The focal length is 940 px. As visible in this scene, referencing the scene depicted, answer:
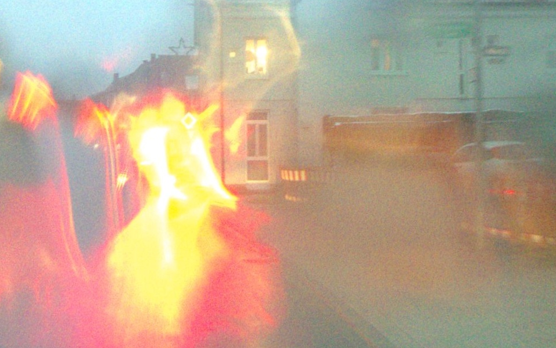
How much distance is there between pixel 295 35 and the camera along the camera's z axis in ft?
115

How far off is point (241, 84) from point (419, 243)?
66.7 feet

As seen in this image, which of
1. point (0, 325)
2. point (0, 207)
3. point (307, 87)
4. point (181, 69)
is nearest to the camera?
point (0, 325)

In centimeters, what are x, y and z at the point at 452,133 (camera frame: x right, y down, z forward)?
(536, -118, 2910)

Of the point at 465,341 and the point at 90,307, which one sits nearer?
the point at 465,341

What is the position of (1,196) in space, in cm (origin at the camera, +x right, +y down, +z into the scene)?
(-1139, 87, 3803)

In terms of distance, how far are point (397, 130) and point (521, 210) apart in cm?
1643

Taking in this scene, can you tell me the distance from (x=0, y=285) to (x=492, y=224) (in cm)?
794

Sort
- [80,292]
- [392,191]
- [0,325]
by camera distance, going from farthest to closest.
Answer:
[392,191], [80,292], [0,325]

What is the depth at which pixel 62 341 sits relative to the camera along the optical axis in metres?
7.45

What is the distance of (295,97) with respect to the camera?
116 ft

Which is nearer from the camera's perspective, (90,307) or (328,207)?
(90,307)

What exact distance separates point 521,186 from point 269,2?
73.1 feet

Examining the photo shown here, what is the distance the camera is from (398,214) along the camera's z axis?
18798mm

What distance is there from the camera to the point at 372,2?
35.4 meters

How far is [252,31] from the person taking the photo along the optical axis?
3511cm

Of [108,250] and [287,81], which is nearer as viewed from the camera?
[108,250]

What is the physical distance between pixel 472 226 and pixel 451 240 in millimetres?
414

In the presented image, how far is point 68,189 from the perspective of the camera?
54141 mm

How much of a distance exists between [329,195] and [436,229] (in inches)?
256

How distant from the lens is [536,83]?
119ft

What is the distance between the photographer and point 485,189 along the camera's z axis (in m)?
14.2

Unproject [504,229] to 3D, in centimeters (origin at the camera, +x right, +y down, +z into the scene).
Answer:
(346, 81, 1454)
